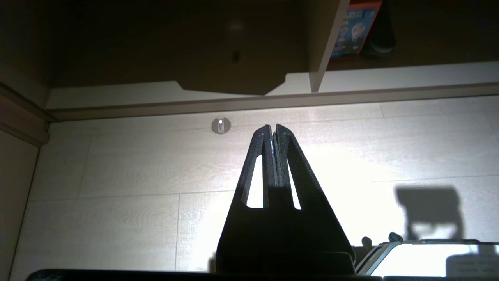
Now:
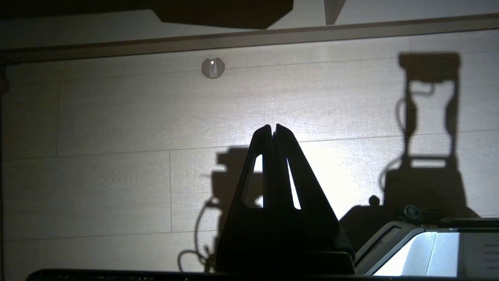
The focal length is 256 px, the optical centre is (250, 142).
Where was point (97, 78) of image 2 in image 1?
[124, 133]
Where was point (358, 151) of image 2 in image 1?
[347, 195]
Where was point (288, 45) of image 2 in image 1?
[283, 109]
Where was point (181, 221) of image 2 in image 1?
[185, 261]
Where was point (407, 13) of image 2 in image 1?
[374, 84]
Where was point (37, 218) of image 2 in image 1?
[47, 258]
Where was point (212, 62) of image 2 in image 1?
[220, 121]
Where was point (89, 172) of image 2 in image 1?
[104, 213]
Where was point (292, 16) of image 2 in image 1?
[285, 86]
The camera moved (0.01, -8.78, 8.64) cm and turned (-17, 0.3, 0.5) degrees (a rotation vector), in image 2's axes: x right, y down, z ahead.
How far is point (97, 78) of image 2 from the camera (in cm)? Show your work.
Match in image 1: (124, 133)
Lens distortion: small
Without the rotation = (124, 133) rotated by (17, -0.3, -0.5) degrees = (115, 55)
Parallax in y = 55 − 78 = -23 px
Pixels from centre = 55 − 142 = -87 px
Depth = (focal length × move down − pixels from centre × move ahead) ÷ parallax = (256 × (-8.78) − (-87) × 8.64) ÷ (-23) = (-2247.68 − (-751.68)) ÷ (-23) = -1496 ÷ (-23) = 65.0 cm
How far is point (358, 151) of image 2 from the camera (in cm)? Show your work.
Match in image 1: (347, 195)
Lens distortion: small
Without the rotation = (347, 195) rotated by (17, -0.3, -0.5) degrees = (344, 117)
Parallax in y = 117 − 151 = -34 px
Pixels from centre = 117 − 142 = -25 px
Depth = (focal length × move down − pixels from centre × move ahead) ÷ parallax = (256 × (-8.78) − (-25) × 8.64) ÷ (-34) = (-2247.68 − (-216)) ÷ (-34) = -2031.68 ÷ (-34) = 59.8 cm
